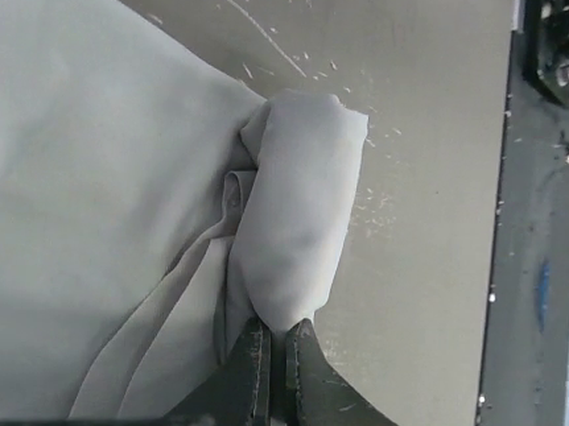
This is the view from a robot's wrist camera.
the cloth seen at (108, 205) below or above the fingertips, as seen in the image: above
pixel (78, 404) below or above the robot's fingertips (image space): below
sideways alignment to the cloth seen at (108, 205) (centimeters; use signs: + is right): -4.1
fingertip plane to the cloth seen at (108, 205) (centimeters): 1.0
